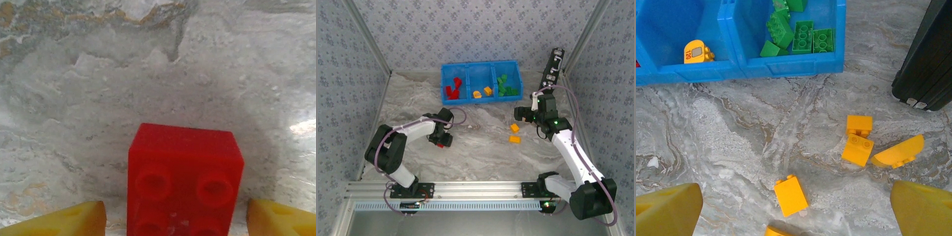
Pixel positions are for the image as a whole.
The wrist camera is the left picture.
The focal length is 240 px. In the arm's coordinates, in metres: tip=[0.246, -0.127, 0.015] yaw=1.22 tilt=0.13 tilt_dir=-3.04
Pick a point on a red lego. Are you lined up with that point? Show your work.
Red lego: at (184, 196)
Spot straight below the gripper: (175, 213)
Gap right in the picture ~ 0.004 m
Gap up in the picture ~ 0.022 m
Picture right, in the arm's axes = (cos(yaw), sin(yaw)) = (cos(1.22), sin(1.22)) = (0.344, 0.939)
Picture up, in the arm's axes = (-sin(yaw), cos(yaw)) = (-0.939, 0.344)
Move = gap right * picture right + gap up * picture up = 0.004 * (0.344, 0.939) + 0.022 * (-0.939, 0.344) = (-0.019, 0.011) m
Target = tip + move = (0.246, -0.127) + (-0.019, 0.011) = (0.227, -0.116) m
Length of the move = sqrt((-0.019)**2 + 0.011**2) = 0.022 m
Lined up (within 0.02 m)? 0.022 >= 0.02, so no
